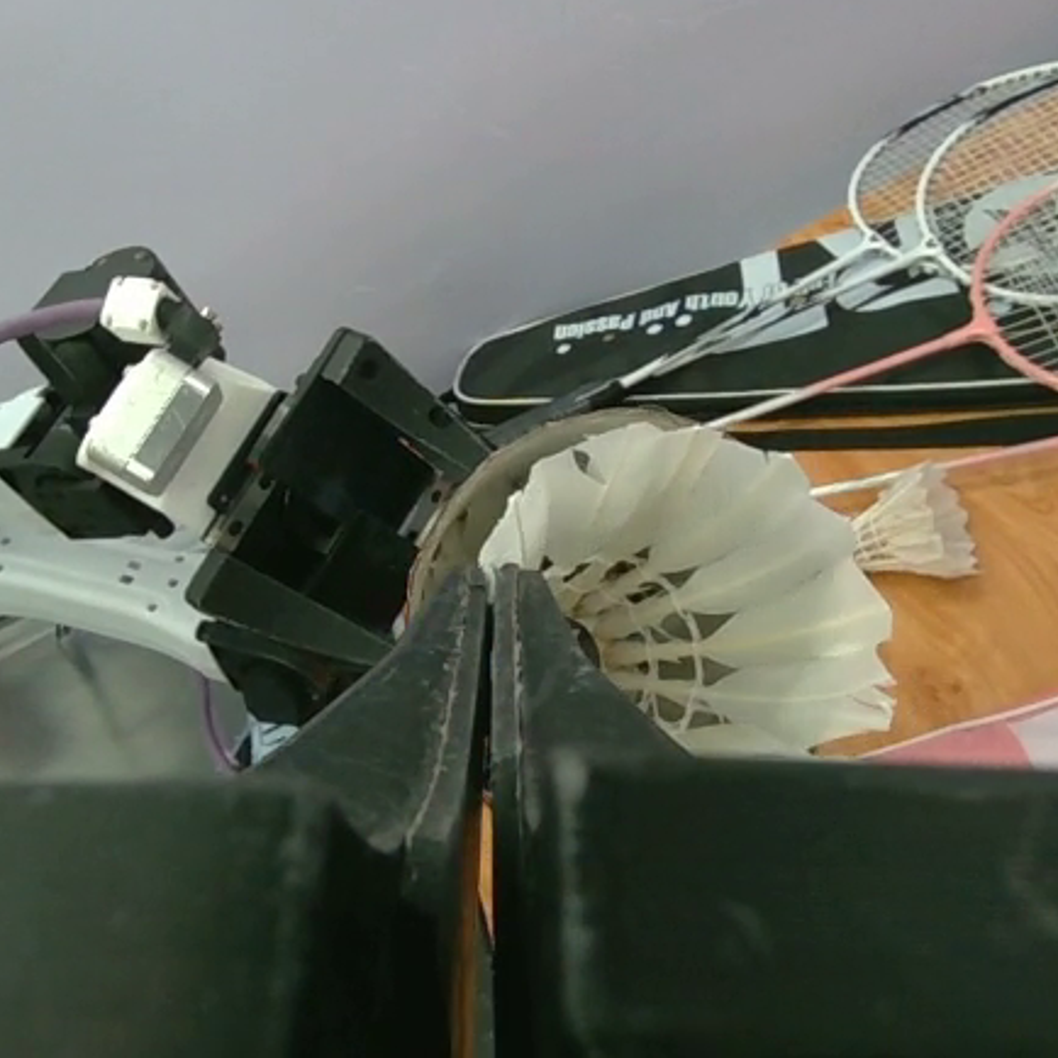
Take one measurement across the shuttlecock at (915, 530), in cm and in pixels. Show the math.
True size ≈ 5.7 cm
Endpoints: (915, 466), (915, 571)
Apparent size = 571 - 466 = 105 px
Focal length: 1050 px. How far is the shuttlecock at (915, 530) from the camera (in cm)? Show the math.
Distance = focal length · true size / apparent size = 1050 · 5.7 / 105 = 57.0 cm
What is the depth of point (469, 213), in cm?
82.7
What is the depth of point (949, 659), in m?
0.556
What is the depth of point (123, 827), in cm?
3.4
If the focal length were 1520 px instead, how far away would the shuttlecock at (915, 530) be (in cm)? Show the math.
Distance = focal length · true size / apparent size = 1520 · 5.7 / 105 = 82.5 cm
